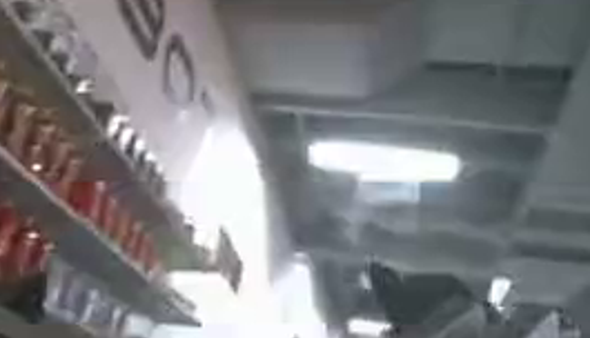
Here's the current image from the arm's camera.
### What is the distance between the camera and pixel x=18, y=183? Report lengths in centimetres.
193.1 cm

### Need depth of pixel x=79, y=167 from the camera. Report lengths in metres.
2.410 m

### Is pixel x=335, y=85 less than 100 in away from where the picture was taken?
no

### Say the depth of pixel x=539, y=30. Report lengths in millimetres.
5087 mm

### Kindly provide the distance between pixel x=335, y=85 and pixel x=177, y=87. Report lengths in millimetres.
1675 mm

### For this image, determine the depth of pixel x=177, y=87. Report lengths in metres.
4.363 m

